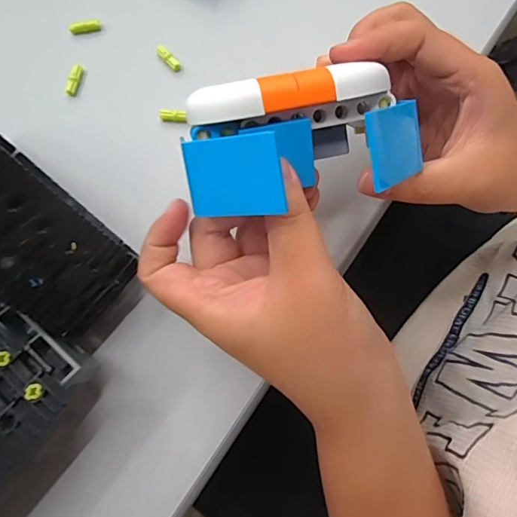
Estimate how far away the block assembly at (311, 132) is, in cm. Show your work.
Endpoints: (183, 161), (418, 118)
Real size ≈ 9.8 cm
Size in the image = √((418 − 183)² + (161 − 118)²) = 239 px
Focal length ≈ 470 px
Depth = focal length × real size / size in the image = 470 × 9.8 / 239 = 19.3 cm
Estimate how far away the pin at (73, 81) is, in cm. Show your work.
Endpoints: (80, 64), (68, 96)
Real size ≈ 2.2 cm
Size in the image = √((80 − 68)² + (96 − 64)²) = 34 px
Depth = focal length × real size / size in the image = 470 × 2.2 / 34 = 30.4 cm
